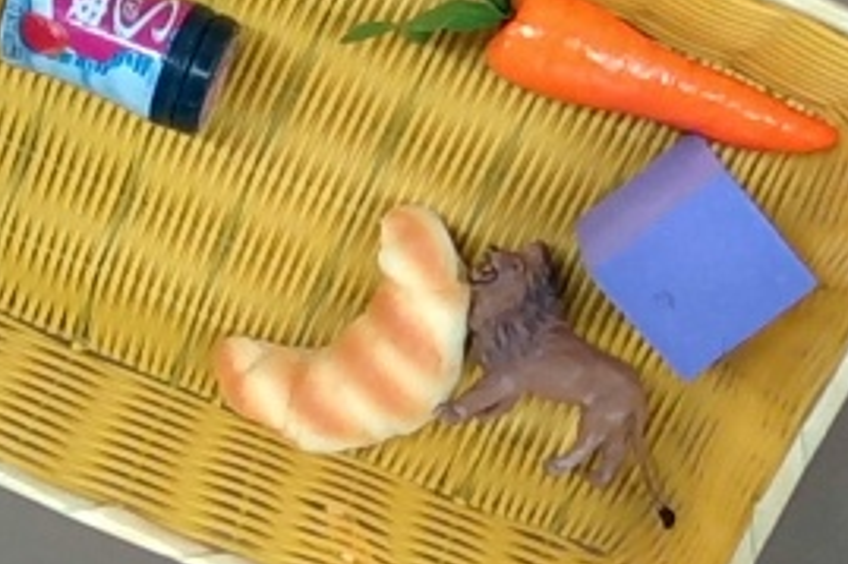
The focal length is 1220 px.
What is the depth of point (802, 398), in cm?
46.4
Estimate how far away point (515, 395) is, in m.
0.49
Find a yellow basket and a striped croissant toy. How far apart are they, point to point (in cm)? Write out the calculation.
Yellow basket: pixel (20, 259), depth ≈ 51.2 cm
Striped croissant toy: pixel (370, 385), depth ≈ 48.5 cm
Difference across the image ≈ 15.8 cm
Depth difference = 51.2 - 48.5 = 2.7 cm
Distance = √(difference across the image² + depth difference²) = √(15.8² + 2.7²) = 16.0 cm
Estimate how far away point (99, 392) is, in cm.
51.1
